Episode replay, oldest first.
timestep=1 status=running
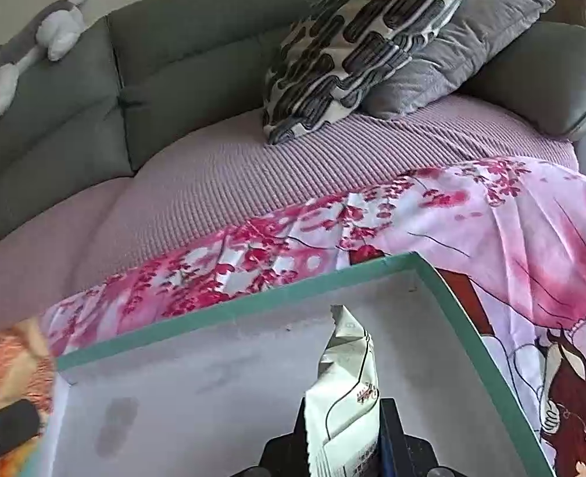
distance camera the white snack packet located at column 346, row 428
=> Along the camera's viewing axis, the white snack packet located at column 346, row 428 is 8.3 centimetres out.
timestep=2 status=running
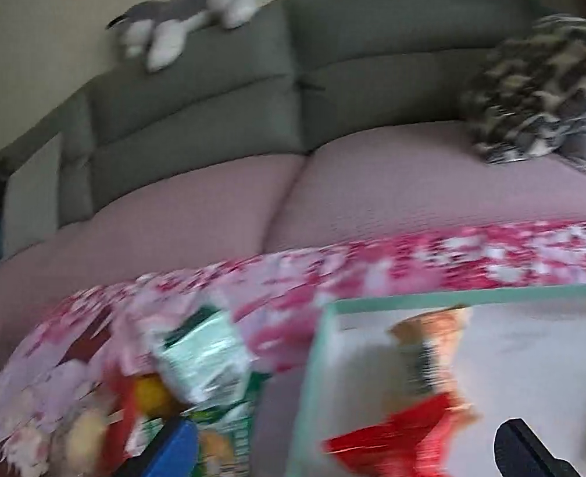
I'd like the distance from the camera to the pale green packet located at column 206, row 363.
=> From the lens, the pale green packet located at column 206, row 363 is about 23.8 centimetres away.
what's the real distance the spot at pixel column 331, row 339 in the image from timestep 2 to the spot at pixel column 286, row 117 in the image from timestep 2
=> Taking depth into account, the spot at pixel column 331, row 339 in the image from timestep 2 and the spot at pixel column 286, row 117 in the image from timestep 2 are 83.8 centimetres apart.
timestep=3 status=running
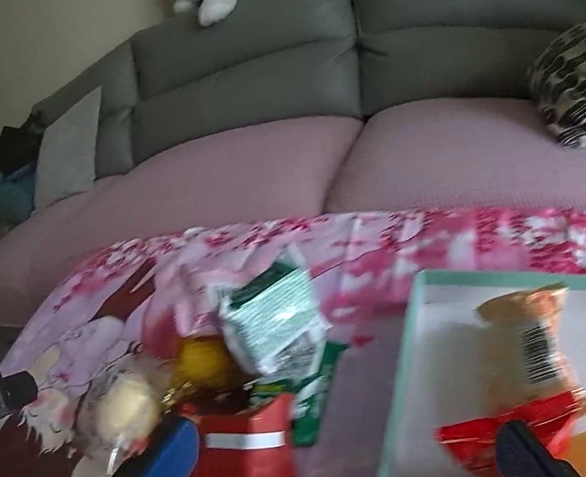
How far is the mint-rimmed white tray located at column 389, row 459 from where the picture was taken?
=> The mint-rimmed white tray located at column 389, row 459 has a depth from the camera of 14.3 centimetres.
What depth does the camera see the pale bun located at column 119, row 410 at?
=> As far as I can tell, the pale bun located at column 119, row 410 is 20.7 centimetres from the camera.
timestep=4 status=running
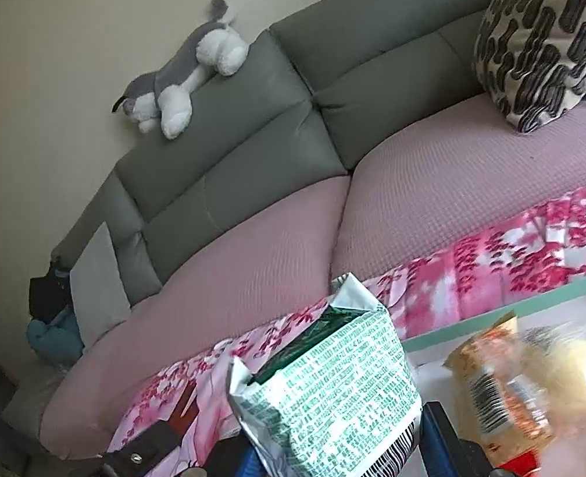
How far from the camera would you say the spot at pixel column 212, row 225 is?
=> Measured from the camera, the spot at pixel column 212, row 225 is 110.0 centimetres away.
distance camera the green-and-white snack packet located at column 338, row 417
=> In camera coordinates, the green-and-white snack packet located at column 338, row 417 has a depth of 8.7 centimetres.
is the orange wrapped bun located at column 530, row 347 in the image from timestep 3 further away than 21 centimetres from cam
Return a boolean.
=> False
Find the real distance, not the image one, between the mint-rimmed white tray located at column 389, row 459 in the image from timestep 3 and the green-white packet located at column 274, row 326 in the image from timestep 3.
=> distance from the mint-rimmed white tray located at column 389, row 459 in the image from timestep 3 to the green-white packet located at column 274, row 326 in the image from timestep 3 is roughly 10.1 centimetres
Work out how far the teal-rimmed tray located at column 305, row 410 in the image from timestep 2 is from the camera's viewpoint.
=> Measured from the camera, the teal-rimmed tray located at column 305, row 410 in the image from timestep 2 is 20.5 centimetres away.
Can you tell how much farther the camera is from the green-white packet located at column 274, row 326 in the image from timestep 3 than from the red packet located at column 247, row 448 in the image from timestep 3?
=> Along the optical axis, the green-white packet located at column 274, row 326 in the image from timestep 3 lies beyond the red packet located at column 247, row 448 in the image from timestep 3 by 4.4 centimetres.
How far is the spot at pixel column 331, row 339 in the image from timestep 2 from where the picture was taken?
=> The distance between the camera and the spot at pixel column 331, row 339 in the image from timestep 2 comes out to 27.7 centimetres.
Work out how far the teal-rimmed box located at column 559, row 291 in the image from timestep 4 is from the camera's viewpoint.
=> The teal-rimmed box located at column 559, row 291 in the image from timestep 4 has a depth from the camera of 19.7 centimetres.
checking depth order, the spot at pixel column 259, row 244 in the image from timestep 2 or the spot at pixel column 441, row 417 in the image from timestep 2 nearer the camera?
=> Looking at the spot at pixel column 259, row 244 in the image from timestep 2 and the spot at pixel column 441, row 417 in the image from timestep 2, what sits nearer the lens is the spot at pixel column 441, row 417 in the image from timestep 2.
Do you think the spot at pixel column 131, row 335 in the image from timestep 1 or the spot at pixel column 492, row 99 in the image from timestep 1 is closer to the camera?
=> Of the spot at pixel column 492, row 99 in the image from timestep 1 and the spot at pixel column 131, row 335 in the image from timestep 1, the one nearer the lens is the spot at pixel column 131, row 335 in the image from timestep 1.
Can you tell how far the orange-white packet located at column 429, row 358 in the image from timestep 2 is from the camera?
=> The distance from the camera to the orange-white packet located at column 429, row 358 in the image from timestep 2 is 18.7 centimetres.
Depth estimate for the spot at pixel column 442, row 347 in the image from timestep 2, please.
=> The spot at pixel column 442, row 347 in the image from timestep 2 is at a depth of 19.5 centimetres.
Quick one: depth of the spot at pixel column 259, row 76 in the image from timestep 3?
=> From the lens, the spot at pixel column 259, row 76 in the image from timestep 3 is about 96.8 centimetres away.
